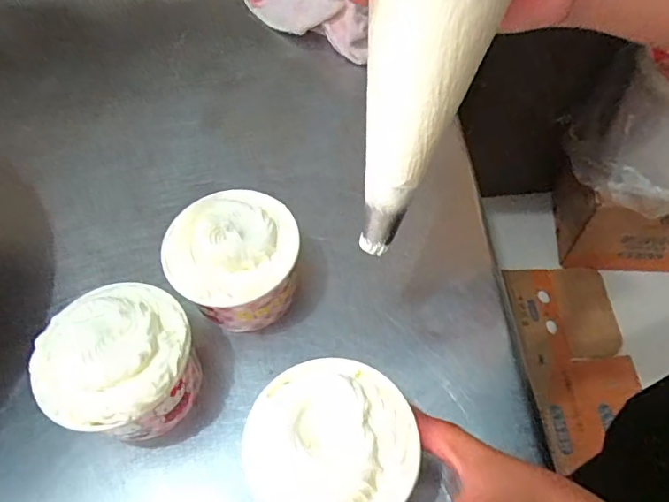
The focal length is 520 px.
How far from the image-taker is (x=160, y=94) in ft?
1.52

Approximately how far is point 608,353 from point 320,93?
3.208 ft

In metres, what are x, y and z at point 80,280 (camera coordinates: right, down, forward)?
(-0.181, 0.021, 0.373)

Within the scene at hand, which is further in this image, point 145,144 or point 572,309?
point 572,309

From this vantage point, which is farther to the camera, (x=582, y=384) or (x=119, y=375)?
(x=582, y=384)

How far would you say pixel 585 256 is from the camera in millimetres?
1215

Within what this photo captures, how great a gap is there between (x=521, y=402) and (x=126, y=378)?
0.22 metres

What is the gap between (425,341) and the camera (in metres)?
0.33

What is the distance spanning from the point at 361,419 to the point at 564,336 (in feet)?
3.48

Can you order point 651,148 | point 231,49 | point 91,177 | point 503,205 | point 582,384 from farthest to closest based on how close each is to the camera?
point 503,205, point 582,384, point 651,148, point 231,49, point 91,177

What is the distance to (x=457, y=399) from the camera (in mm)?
307

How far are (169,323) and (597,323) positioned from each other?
113.6 cm

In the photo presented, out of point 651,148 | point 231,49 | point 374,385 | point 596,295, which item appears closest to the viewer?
point 374,385

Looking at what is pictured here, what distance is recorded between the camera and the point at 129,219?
395mm

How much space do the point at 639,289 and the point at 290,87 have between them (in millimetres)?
1173

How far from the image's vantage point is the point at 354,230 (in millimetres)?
376

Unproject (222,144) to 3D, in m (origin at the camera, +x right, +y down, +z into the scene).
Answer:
(-0.094, -0.090, 0.439)

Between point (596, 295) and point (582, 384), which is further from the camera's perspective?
point (596, 295)

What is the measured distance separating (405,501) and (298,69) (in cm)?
38.2

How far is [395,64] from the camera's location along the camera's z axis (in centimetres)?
21.9

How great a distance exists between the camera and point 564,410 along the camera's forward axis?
1.08 metres

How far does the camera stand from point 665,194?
100.5 cm

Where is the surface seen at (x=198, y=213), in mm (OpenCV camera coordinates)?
(-80, -22, 308)
